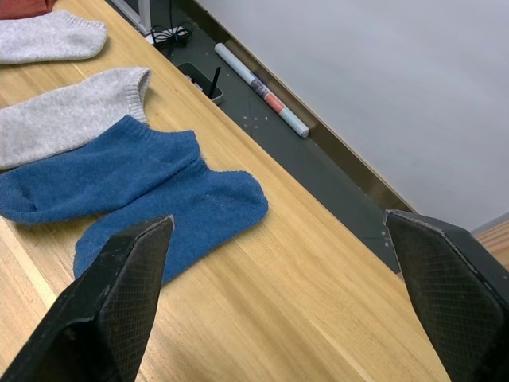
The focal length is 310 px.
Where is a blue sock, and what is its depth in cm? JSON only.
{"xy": [96, 178], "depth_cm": 29.4}
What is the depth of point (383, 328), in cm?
29.4
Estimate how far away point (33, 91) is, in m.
0.356
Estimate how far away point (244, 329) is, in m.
0.270
